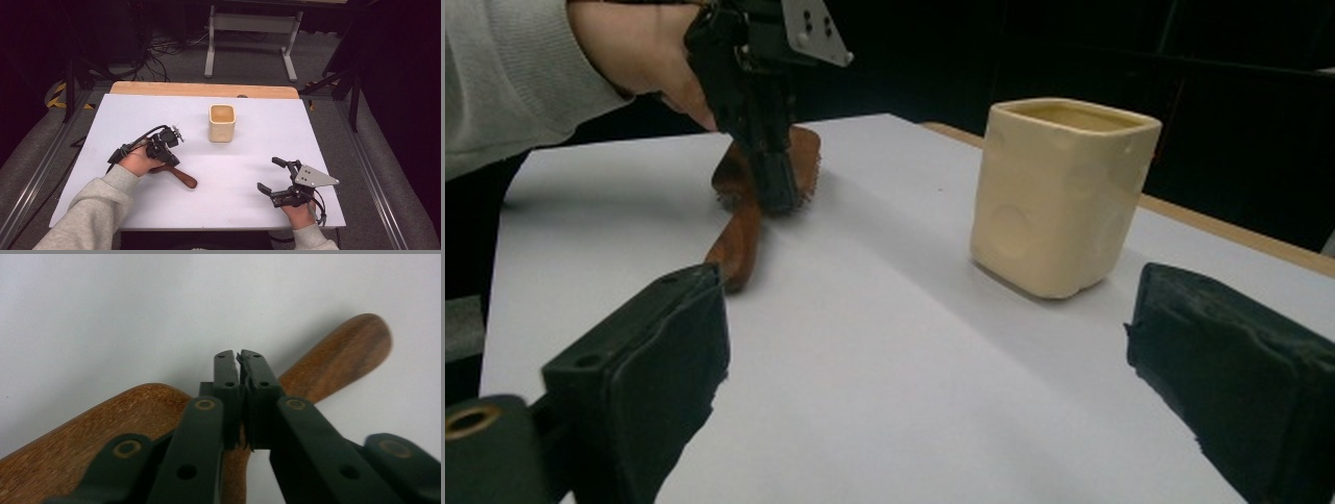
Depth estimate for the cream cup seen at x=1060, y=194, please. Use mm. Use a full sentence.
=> The cream cup seen at x=1060, y=194 sits 251 millimeters from the camera.
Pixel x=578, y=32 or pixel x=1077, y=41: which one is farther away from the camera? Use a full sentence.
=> Looking at pixel x=578, y=32 and pixel x=1077, y=41, the one further back is pixel x=1077, y=41.
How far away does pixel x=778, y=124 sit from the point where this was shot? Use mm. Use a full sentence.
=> As far as I can tell, pixel x=778, y=124 is 327 millimeters from the camera.
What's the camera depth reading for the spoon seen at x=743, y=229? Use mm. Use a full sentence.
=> The distance from the camera to the spoon seen at x=743, y=229 comes out to 303 millimeters.
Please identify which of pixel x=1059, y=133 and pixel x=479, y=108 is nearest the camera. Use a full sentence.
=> Of pixel x=1059, y=133 and pixel x=479, y=108, the shallower in depth is pixel x=1059, y=133.
